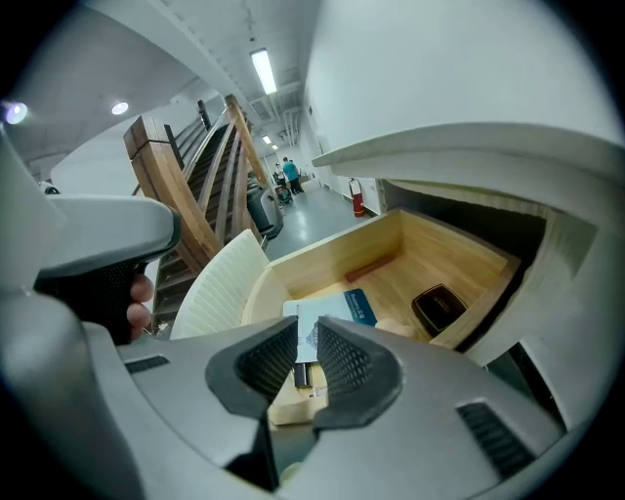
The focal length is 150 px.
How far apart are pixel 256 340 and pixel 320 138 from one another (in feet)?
10.631

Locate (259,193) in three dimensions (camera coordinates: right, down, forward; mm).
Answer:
(-690, -695, 1830)

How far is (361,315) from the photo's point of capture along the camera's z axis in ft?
0.702

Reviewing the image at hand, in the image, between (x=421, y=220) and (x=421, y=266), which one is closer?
(x=421, y=220)

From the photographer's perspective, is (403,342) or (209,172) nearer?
(403,342)

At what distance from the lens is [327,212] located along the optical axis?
231.2cm

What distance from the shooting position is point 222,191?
1073 mm

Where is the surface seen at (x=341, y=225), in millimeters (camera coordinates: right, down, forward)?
(363, -263, 1781)

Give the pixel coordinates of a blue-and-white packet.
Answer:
[327,317]

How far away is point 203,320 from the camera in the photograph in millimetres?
116

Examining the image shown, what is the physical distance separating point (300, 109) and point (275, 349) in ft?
15.003

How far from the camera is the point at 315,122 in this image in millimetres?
2311

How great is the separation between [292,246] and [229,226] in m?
0.769

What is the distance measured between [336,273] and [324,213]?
211.2cm

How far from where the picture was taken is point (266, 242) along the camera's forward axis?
1.978 m

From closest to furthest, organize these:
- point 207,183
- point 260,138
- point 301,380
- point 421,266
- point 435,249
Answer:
1. point 301,380
2. point 435,249
3. point 421,266
4. point 207,183
5. point 260,138

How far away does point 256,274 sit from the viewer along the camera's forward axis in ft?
0.747

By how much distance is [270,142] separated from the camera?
394.7 cm

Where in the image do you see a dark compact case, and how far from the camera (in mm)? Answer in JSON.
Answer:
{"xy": [439, 308], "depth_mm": 165}

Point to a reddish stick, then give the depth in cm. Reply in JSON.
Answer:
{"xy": [371, 269], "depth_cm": 28.3}
